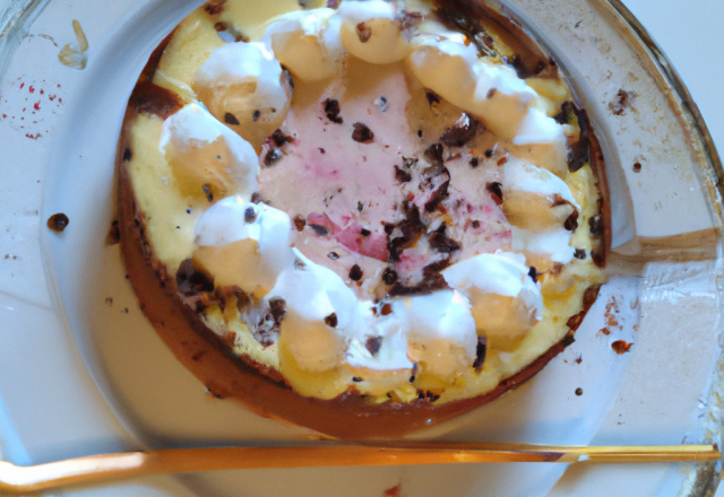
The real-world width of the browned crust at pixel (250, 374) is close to 4 inches.
